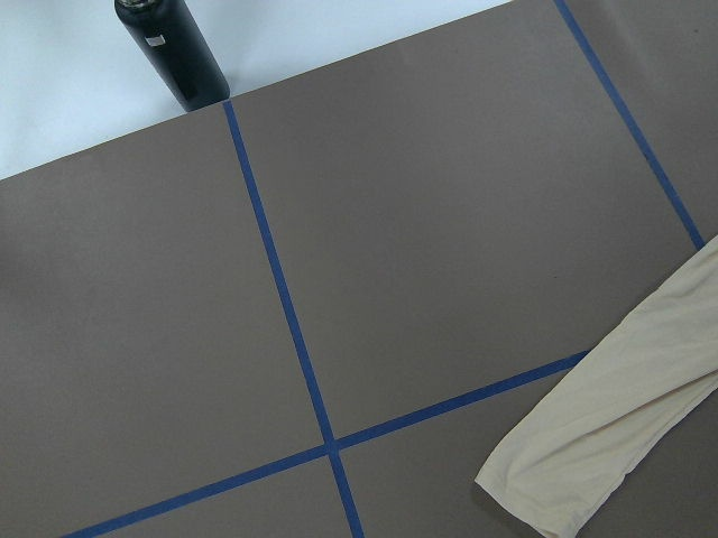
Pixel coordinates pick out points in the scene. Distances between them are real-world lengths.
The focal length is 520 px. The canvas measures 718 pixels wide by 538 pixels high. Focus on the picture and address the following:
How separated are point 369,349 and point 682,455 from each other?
11.46 inches

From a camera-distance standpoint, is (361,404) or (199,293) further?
(199,293)

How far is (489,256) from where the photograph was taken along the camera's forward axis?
1.708ft

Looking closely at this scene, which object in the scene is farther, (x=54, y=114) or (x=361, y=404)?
(x=54, y=114)

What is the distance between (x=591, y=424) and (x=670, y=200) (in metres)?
0.24

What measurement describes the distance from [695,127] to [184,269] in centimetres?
55.2

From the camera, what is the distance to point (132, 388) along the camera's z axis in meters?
0.51

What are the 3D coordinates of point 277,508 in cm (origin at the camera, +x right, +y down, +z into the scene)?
(-7.4, 21.4, 47.2)

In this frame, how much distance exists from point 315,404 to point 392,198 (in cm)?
22.2

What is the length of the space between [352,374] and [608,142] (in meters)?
0.36

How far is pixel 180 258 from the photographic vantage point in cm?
54.9

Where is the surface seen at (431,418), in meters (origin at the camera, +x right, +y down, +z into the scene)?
(0.066, 0.136, 0.483)

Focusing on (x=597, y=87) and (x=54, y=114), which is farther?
(x=54, y=114)

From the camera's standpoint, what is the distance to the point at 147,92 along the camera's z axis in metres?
0.73

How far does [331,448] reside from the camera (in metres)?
0.48

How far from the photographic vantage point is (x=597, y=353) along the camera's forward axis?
482 millimetres

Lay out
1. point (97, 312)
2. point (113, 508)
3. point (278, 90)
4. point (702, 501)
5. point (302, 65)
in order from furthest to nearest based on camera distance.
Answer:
point (302, 65) > point (278, 90) > point (97, 312) > point (113, 508) > point (702, 501)

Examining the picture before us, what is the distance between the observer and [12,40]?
777 millimetres

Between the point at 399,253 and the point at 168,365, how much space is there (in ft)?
0.84

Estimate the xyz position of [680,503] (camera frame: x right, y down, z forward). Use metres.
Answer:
(0.275, 0.199, 0.445)

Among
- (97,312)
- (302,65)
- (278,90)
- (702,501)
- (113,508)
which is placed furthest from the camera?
(302,65)

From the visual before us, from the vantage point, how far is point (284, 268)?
0.54 m

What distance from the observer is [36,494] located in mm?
493
